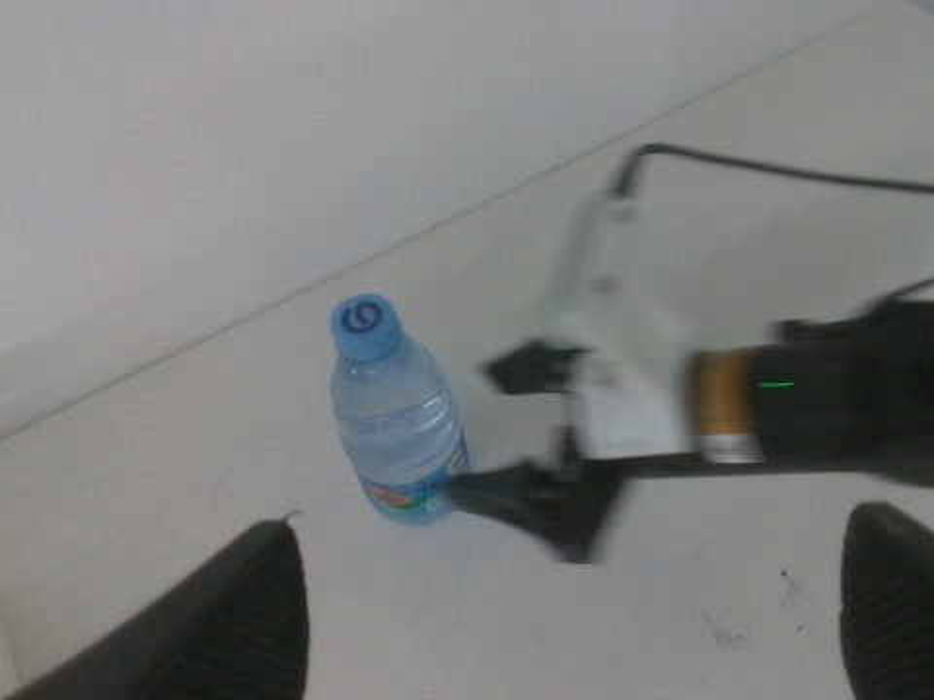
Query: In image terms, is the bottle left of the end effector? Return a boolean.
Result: true
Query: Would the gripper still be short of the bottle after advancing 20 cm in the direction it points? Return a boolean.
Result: true
